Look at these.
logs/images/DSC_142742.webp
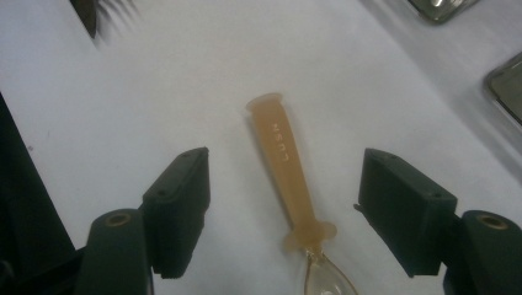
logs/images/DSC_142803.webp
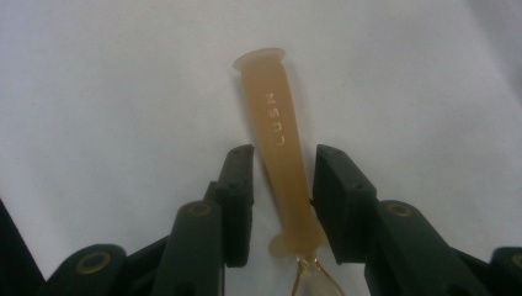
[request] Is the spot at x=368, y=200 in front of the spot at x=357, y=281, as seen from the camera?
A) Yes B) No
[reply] A
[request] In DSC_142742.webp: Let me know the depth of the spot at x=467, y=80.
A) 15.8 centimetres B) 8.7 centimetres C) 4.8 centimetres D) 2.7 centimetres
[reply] A
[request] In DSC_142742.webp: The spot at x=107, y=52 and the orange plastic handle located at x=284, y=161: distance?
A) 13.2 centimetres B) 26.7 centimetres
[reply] A
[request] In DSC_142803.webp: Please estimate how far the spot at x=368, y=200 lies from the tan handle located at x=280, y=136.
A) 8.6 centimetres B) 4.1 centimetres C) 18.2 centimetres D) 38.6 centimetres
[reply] B
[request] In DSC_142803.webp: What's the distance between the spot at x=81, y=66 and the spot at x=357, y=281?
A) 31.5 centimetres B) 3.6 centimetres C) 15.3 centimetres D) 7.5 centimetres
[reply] C
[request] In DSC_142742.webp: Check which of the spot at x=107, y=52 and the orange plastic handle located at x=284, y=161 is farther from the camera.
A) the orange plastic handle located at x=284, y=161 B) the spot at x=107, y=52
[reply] B
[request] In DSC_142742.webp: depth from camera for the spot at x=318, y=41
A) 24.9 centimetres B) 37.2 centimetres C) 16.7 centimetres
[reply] C
